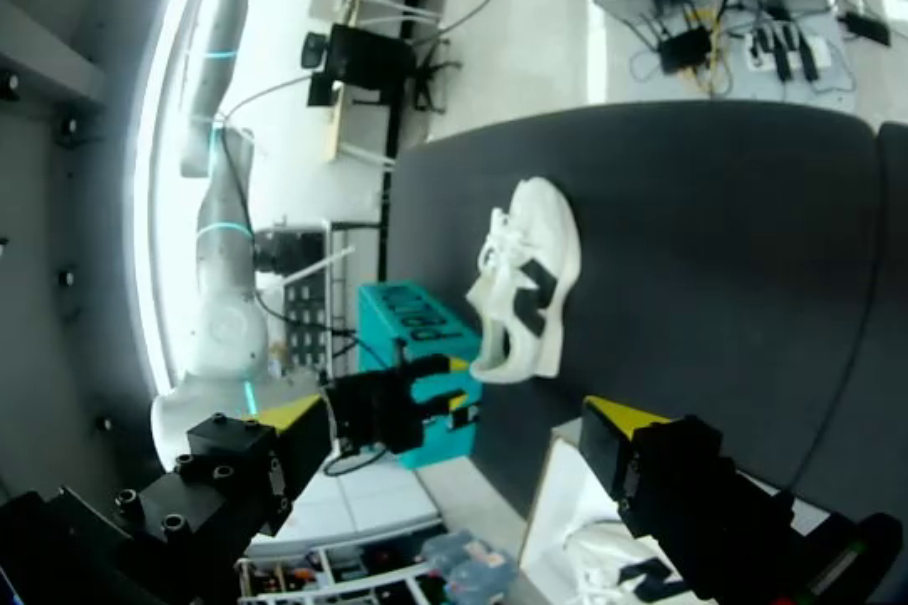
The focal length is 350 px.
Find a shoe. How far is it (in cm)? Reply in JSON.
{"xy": [531, 252], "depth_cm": 43.9}
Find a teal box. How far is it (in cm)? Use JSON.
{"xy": [394, 309], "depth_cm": 76.7}
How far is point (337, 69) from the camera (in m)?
1.96
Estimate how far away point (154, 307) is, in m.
2.47
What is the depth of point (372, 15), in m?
2.76
